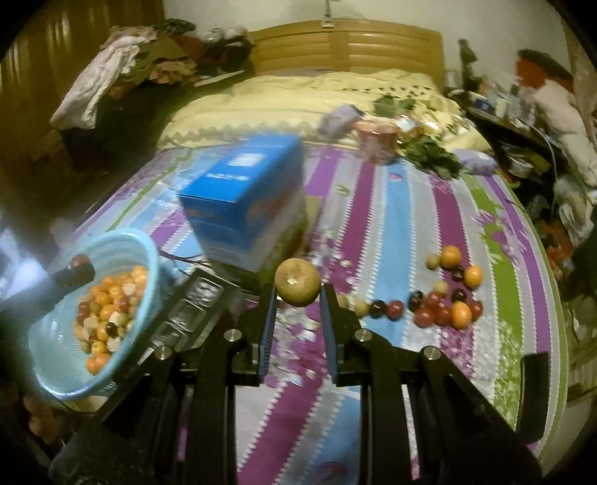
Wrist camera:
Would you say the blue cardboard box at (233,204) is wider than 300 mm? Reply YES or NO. NO
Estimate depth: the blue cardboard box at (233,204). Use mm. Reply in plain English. The range from the camera to the blue cardboard box at (233,204) is 203 mm.
